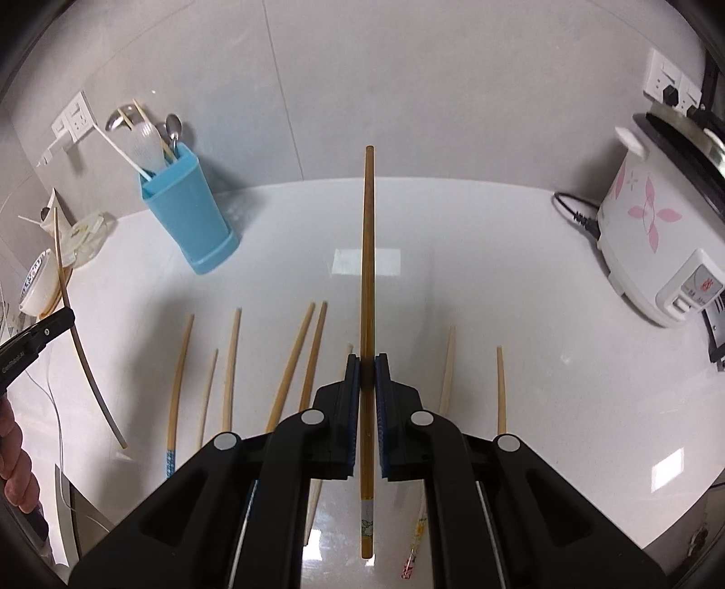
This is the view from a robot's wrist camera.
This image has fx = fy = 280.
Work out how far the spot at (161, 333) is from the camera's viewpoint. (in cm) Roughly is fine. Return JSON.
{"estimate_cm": 28}
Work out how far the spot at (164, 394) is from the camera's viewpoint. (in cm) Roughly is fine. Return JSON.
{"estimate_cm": 24}
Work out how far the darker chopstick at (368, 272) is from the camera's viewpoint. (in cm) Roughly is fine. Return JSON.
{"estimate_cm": 14}
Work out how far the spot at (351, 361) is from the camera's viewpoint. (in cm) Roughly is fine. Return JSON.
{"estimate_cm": 12}
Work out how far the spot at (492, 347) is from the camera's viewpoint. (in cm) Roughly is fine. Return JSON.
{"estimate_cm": 25}
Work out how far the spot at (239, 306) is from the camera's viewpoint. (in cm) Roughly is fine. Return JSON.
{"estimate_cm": 29}
